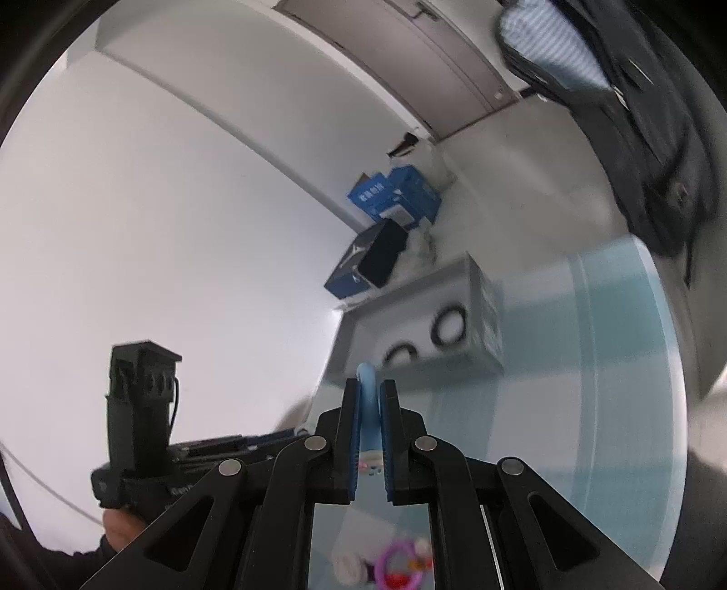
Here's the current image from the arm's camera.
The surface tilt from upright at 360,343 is 2 deg.
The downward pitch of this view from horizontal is 25 deg.
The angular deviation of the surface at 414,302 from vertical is 9 deg.
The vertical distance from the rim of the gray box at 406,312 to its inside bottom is 56mm.
